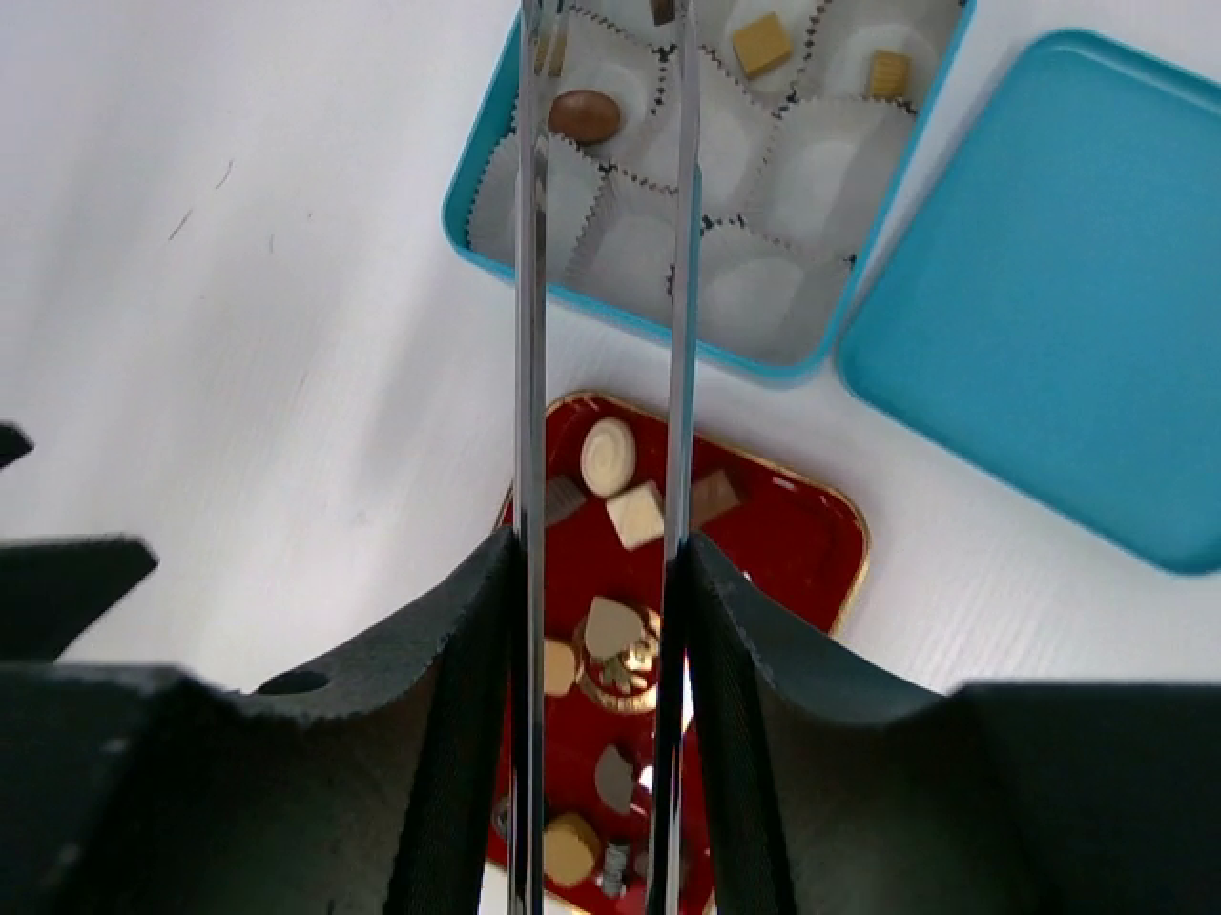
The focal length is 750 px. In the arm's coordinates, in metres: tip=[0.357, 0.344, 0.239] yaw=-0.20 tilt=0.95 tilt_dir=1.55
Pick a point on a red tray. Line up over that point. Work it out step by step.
Red tray: at (794, 534)
Spot straight below the gripper: (712, 517)
Gap right in the image ≈ 0.037 m
Gap up in the image ≈ -0.008 m
Image right, in the arm's axes = (cos(yaw), sin(yaw)) = (cos(-0.20), sin(-0.20)) = (0.980, -0.199)
Image up, in the arm's axes = (-sin(yaw), cos(yaw)) = (0.199, 0.980)
Move = gap right * image right + gap up * image up = 0.037 * (0.980, -0.199) + (-0.008) * (0.199, 0.980) = (0.035, -0.015) m
New position = tip + move = (0.357, 0.344) + (0.035, -0.015) = (0.392, 0.329) m
Distance to move = sqrt(0.035^2 + (-0.015)^2) = 0.038 m
Lined up before moving (within 0.02 m)? 0.038 >= 0.02, so no
